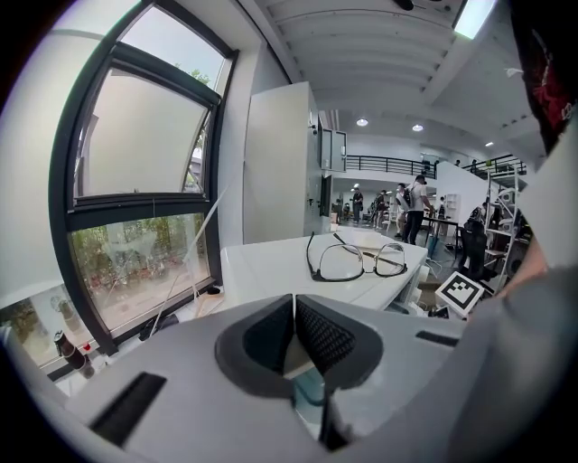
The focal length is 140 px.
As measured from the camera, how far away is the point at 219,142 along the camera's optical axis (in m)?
0.85

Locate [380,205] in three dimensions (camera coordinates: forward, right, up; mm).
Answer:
(4532, 3345, 839)

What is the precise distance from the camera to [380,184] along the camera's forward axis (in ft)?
16.74

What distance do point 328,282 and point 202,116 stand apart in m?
1.33

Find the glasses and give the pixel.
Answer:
(365, 265)

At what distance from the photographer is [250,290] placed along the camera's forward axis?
0.449 feet

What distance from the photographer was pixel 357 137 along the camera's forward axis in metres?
5.10

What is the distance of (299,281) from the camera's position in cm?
15.2

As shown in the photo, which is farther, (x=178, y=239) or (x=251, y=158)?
(x=178, y=239)

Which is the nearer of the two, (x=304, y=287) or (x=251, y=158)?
(x=304, y=287)

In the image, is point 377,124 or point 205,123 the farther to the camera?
point 377,124

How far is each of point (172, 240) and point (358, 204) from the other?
18.499 feet

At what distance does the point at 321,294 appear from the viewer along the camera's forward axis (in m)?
0.13

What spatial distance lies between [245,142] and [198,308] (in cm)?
115.5

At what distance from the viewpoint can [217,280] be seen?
1.04 metres

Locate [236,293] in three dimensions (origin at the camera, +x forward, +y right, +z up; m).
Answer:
(0.132, -0.059, -0.070)

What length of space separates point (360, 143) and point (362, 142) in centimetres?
9.4

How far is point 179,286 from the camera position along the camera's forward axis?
2.848 feet
